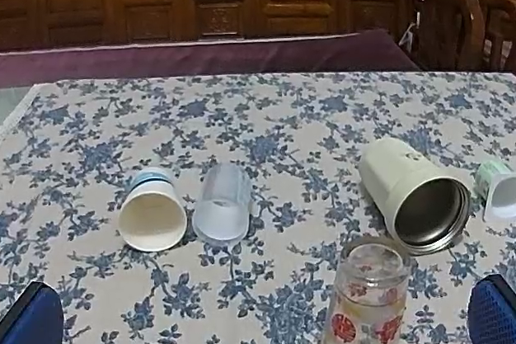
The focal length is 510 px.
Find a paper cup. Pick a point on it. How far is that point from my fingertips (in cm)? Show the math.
Where the fingertips would meet: at (265, 273), depth ~ 13.1 cm
Paper cup: at (151, 222), depth ~ 50.9 cm
Ahead = object depth - fingertip depth = 50.9 - 13.1 = 37.8 cm
Right of the fingertips ~ -11.9 cm
Down from the fingertips ~ 4.9 cm
Total distance = sqrt(ahead**2 + right**2 + down**2) = sqrt(37.8**2 + (-11.9)**2 + 4.9**2) = 39.9 cm
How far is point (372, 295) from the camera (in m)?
0.345
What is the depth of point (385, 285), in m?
0.347
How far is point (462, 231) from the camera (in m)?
0.509
